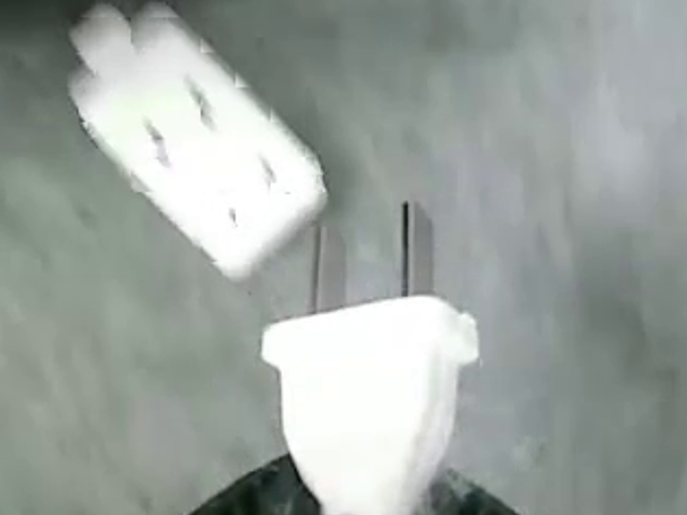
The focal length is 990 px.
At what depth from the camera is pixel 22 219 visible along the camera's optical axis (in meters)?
0.23

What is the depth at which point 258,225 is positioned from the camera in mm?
230

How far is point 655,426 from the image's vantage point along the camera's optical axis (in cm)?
25.2

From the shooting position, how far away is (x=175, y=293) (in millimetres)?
239

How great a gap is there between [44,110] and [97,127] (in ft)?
0.05

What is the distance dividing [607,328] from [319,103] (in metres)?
0.09

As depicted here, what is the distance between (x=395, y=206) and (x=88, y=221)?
0.07 metres

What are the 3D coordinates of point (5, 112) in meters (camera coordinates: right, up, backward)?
(-0.074, 0.032, -0.227)

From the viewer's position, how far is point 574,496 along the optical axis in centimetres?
25.3

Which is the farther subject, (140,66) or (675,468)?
(675,468)

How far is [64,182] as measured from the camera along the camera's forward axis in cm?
23.2

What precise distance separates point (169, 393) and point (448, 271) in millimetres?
74

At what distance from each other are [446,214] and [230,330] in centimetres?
5.9

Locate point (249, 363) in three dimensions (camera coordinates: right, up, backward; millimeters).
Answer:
(-23, -26, -240)

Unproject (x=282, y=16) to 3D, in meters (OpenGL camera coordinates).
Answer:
(-0.014, 0.056, -0.236)

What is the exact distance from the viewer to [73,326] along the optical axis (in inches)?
9.29

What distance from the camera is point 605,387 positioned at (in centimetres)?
24.9

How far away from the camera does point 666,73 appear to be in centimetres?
24.3
